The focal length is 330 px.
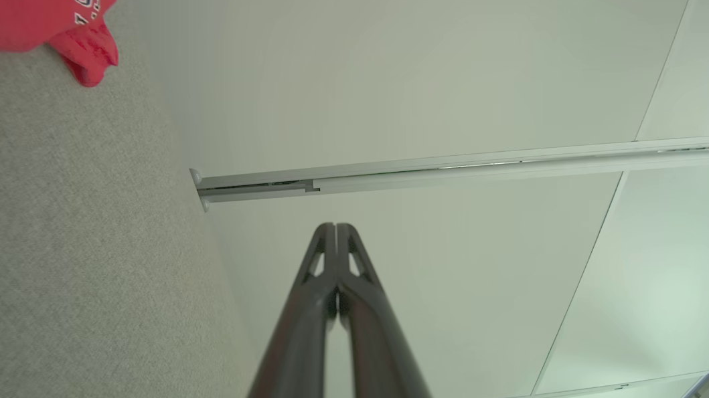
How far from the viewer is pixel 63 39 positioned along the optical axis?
171mm

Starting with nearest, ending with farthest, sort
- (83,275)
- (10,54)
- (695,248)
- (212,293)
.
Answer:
(10,54) < (83,275) < (212,293) < (695,248)

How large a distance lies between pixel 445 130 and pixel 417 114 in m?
0.077

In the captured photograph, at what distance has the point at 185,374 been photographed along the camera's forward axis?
0.951 ft

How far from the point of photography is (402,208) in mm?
813

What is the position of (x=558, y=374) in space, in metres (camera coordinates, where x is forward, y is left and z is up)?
(1.157, -0.732, -0.629)

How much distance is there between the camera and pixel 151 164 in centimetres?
28.5

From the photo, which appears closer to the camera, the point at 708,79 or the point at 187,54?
the point at 187,54

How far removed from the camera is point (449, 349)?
42.32 inches

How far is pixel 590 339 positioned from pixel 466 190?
755 mm

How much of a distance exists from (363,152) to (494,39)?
0.332m

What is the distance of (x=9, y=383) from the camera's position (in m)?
0.132

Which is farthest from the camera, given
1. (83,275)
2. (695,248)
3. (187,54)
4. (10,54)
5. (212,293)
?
(695,248)

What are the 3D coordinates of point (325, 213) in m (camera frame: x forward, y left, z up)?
(0.793, 0.071, -0.034)

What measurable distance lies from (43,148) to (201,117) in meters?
0.517

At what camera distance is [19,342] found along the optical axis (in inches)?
5.49

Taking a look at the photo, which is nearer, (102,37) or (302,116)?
(102,37)

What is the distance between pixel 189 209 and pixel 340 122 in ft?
1.321

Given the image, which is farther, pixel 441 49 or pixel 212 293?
pixel 441 49

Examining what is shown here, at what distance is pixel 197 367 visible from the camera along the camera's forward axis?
0.317 m

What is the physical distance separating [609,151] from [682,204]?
339 mm

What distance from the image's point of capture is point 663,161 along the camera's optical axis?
2.380 feet

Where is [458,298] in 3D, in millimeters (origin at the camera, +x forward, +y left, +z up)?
(993, -313, -302)
